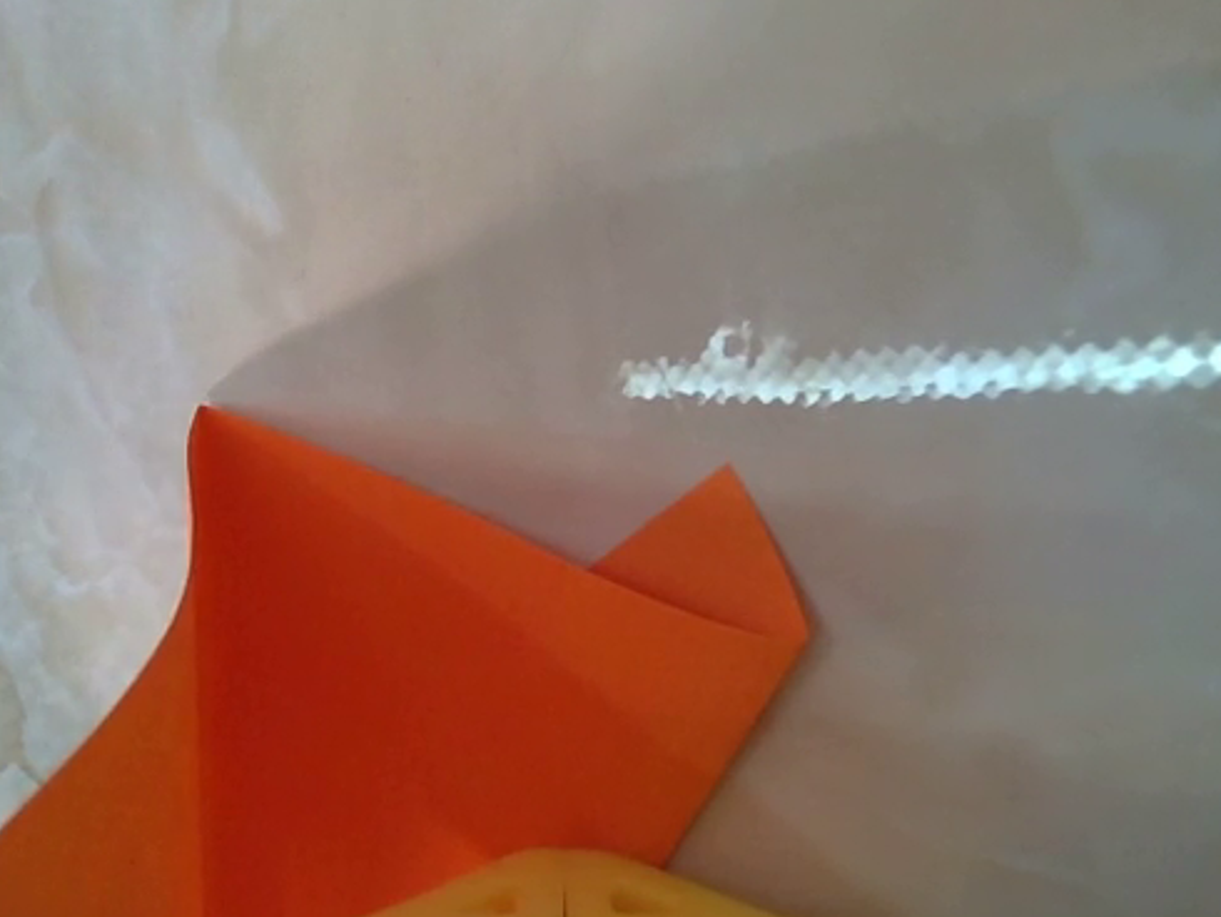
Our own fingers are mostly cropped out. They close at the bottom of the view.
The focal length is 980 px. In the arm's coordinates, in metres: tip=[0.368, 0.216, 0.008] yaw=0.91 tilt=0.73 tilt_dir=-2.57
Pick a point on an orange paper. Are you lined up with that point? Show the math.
Orange paper: at (392, 696)
Spot straight below the gripper: (575, 895)
Gap right in the image ≈ -0.021 m
Gap up in the image ≈ 0.015 m
Image right, in the arm's axes = (cos(yaw), sin(yaw)) = (cos(0.91), sin(0.91)) = (0.614, 0.790)
Image up, in the arm's axes = (-sin(yaw), cos(yaw)) = (-0.790, 0.614)
Move = gap right · image right + gap up · image up = -0.021 · (0.614, 0.790) + 0.015 · (-0.790, 0.614) = (-0.025, -0.007) m
Goal = tip + move = (0.368, 0.216) + (-0.025, -0.007) = (0.343, 0.209) m
Distance to move = √((-0.025)² + (-0.007)²) = 0.026 m
Lined up (within 0.02 m)? 0.026 ≥ 0.02, so no
